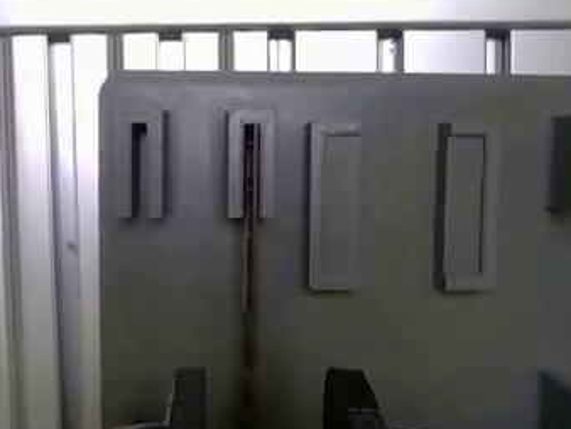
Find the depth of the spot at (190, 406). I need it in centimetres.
About 13.2 cm from the camera.
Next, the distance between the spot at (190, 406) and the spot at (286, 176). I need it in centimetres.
11.6 cm
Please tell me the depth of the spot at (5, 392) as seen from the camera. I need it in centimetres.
I'd estimate 23.7 cm.
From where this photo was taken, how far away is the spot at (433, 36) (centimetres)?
Close to 24.6 cm.
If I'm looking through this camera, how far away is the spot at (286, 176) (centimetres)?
Around 23.5 cm.
